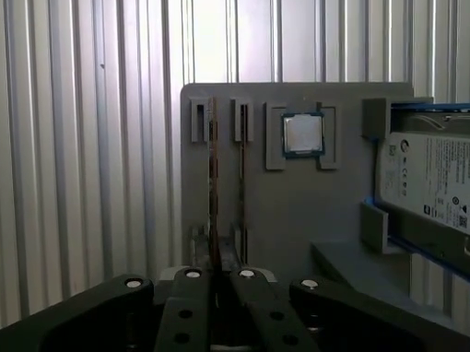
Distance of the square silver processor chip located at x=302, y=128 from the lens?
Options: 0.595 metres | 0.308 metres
0.308 metres
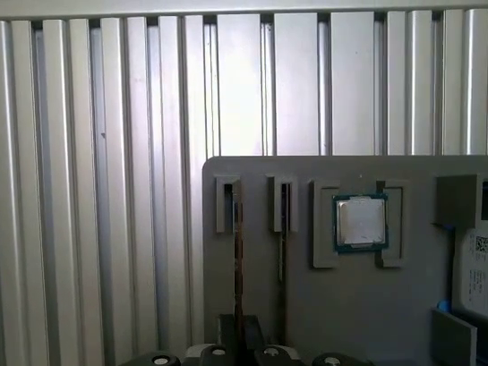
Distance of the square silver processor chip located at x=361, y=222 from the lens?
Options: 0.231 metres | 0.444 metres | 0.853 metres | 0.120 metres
0.231 metres
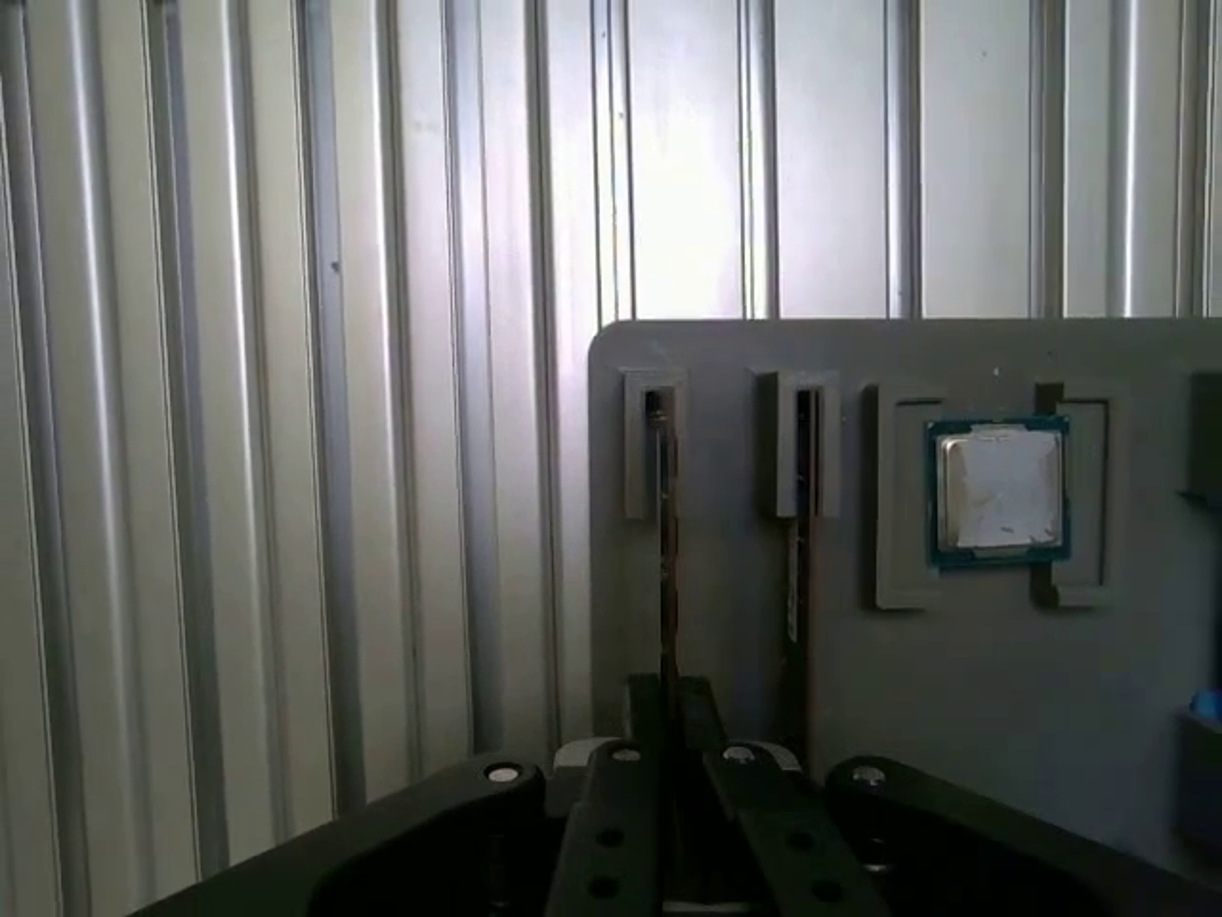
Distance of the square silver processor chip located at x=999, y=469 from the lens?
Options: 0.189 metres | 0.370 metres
0.189 metres
